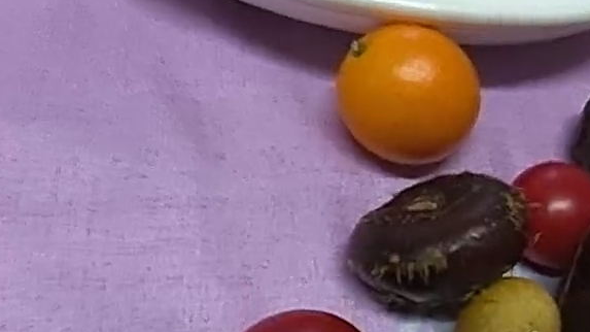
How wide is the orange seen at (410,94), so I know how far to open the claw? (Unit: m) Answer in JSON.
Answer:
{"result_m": 0.038}
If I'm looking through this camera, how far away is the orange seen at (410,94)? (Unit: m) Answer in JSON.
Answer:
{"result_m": 0.154}
